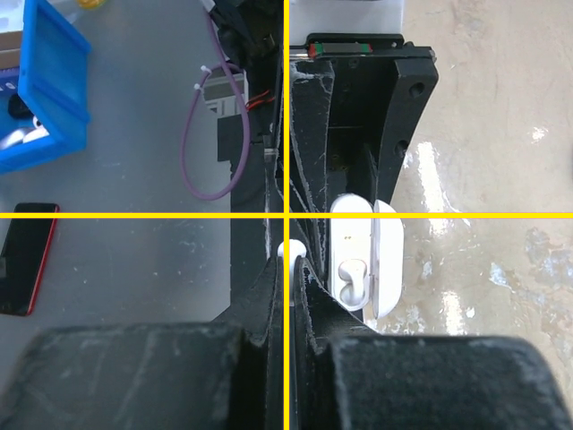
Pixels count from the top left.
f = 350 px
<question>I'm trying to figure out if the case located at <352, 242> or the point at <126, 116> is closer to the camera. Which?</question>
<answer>Going with the case located at <352, 242>.</answer>
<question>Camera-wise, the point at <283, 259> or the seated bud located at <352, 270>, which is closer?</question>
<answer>Going with the point at <283, 259>.</answer>
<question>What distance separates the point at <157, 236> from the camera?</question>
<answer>I'd say 0.457 m.</answer>
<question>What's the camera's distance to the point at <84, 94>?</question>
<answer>The camera is 0.546 m from the point at <84, 94>.</answer>
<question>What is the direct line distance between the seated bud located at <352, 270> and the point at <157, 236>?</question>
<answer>Roughly 0.339 m in a straight line.</answer>
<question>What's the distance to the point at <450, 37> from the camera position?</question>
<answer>Its depth is about 0.448 m.</answer>
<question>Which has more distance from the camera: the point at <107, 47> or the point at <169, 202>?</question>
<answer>That's the point at <107, 47>.</answer>
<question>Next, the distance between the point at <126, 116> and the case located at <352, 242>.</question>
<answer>I get 0.468 m.</answer>
